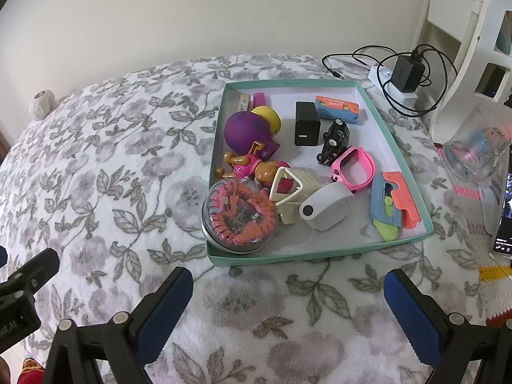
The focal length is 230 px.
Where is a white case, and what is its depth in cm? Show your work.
Location: (325, 209)
Edges: (307, 223), (347, 189)
Span in the image = √((347 - 307)² + (223 - 189)²) = 52 px
True span ≈ 4.9 cm
Depth = focal length · true span / span in the image = 230 · 4.9 / 52 = 21.7 cm
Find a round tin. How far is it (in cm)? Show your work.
Location: (239, 216)
Edges: (203, 205), (275, 226)
Span in the image = √((275 - 203)² + (226 - 205)²) = 75 px
True span ≈ 6.6 cm
Depth = focal length · true span / span in the image = 230 · 6.6 / 75 = 20.2 cm
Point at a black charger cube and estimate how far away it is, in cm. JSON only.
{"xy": [306, 123], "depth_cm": 26.6}
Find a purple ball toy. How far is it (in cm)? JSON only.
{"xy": [242, 132], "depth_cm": 24.2}
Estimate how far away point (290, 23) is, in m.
0.431
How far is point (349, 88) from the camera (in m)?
0.361
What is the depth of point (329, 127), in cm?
28.9
